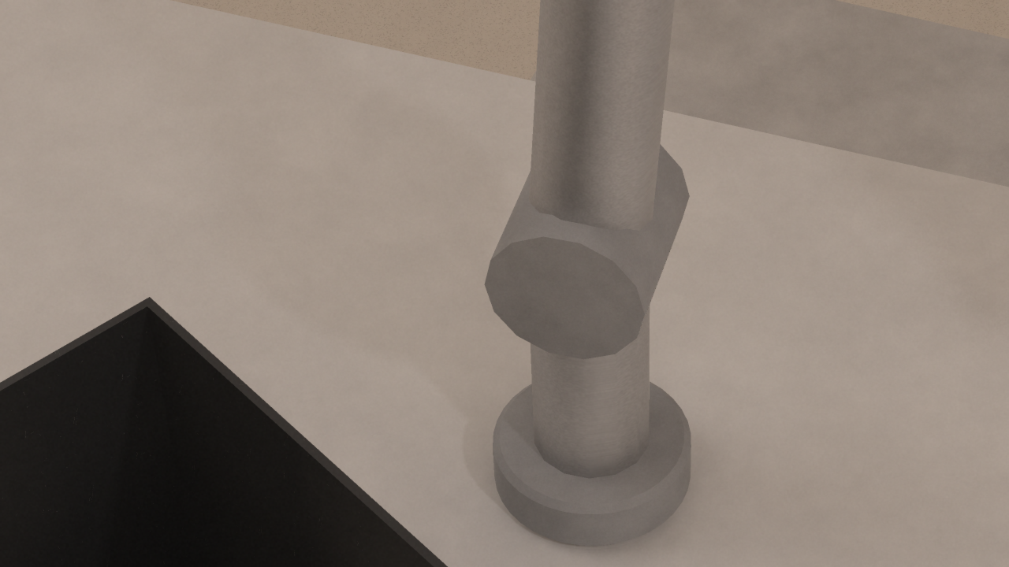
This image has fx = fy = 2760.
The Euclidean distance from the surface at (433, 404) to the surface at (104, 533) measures 0.8 feet.
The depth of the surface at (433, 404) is 5.4 feet.
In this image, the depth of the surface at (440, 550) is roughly 5.2 feet.
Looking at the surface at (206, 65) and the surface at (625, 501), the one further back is the surface at (206, 65).
